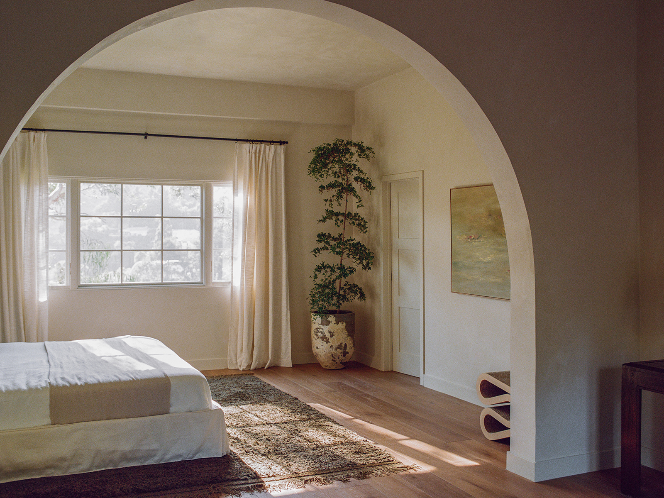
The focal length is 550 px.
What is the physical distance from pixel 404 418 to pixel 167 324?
2912 mm

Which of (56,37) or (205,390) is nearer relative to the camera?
(56,37)

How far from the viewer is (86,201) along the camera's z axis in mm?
5770

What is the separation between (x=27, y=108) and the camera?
1985 mm

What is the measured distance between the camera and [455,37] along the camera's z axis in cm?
300

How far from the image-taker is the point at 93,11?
212cm

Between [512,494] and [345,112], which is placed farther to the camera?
[345,112]

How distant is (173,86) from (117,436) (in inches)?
152

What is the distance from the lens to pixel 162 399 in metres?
3.32

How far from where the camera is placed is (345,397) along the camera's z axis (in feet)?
16.3

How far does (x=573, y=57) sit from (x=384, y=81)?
9.62 ft

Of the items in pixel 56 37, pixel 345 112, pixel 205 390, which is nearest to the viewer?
pixel 56 37

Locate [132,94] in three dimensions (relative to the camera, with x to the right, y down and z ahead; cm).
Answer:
(-206, -159, 568)

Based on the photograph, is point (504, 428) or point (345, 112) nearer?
point (504, 428)

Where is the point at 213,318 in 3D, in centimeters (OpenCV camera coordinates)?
(-133, 78, 615)

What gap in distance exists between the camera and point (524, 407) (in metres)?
3.15

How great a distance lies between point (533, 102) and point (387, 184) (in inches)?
117

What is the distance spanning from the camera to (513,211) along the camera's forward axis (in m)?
3.19

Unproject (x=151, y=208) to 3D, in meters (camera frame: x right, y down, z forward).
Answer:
(-1.98, -0.44, 6.02)

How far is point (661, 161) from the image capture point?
326 centimetres

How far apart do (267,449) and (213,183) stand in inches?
136

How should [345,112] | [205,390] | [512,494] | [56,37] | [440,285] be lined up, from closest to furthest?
[56,37]
[512,494]
[205,390]
[440,285]
[345,112]

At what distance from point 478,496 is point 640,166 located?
2191 mm
